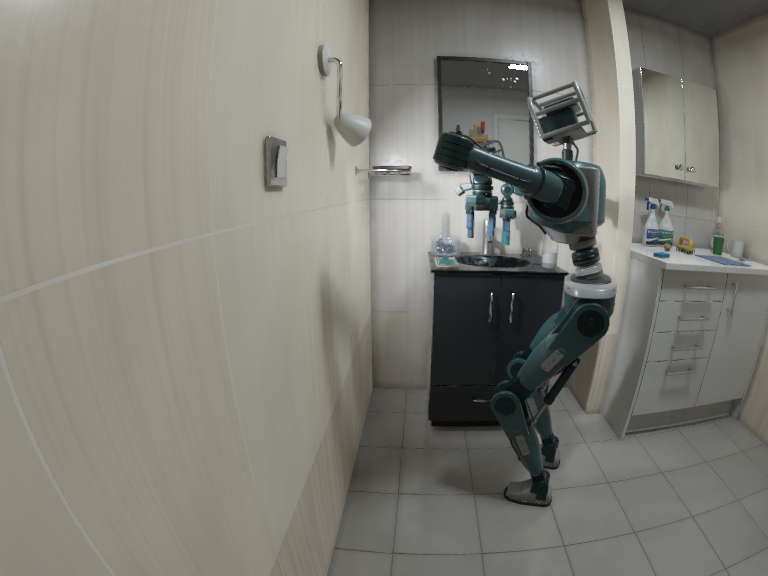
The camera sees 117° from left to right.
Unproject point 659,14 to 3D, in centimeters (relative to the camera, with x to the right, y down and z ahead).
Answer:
(164.6, -163.4, 139.2)

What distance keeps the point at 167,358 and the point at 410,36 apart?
196.0 centimetres

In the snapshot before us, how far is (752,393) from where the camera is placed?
4.409ft

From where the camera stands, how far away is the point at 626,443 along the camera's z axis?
149.4 centimetres

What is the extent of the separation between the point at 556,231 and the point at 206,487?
3.614ft

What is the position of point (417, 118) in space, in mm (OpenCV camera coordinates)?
(171, -866, 1789)

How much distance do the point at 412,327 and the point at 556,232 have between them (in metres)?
1.14

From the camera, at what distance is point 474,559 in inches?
39.66

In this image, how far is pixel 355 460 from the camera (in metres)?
1.55

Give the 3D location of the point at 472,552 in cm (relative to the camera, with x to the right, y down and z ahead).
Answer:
(30.1, 90.0, 103.9)

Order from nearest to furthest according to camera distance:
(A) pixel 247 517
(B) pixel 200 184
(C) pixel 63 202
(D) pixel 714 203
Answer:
(C) pixel 63 202 < (B) pixel 200 184 < (A) pixel 247 517 < (D) pixel 714 203

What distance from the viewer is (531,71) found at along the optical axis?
5.369 feet

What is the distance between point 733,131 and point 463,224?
1880 mm

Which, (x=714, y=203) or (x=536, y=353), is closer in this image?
(x=536, y=353)

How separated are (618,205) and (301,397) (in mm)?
1596

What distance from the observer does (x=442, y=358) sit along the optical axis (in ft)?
5.34

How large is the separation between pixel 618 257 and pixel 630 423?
0.85 metres

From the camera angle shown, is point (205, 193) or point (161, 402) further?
point (205, 193)

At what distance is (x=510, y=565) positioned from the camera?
3.159ft

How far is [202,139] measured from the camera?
388 mm

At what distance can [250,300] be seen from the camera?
552mm

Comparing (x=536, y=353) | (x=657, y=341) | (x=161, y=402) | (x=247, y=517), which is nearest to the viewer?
(x=161, y=402)

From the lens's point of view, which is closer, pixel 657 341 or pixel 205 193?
pixel 205 193
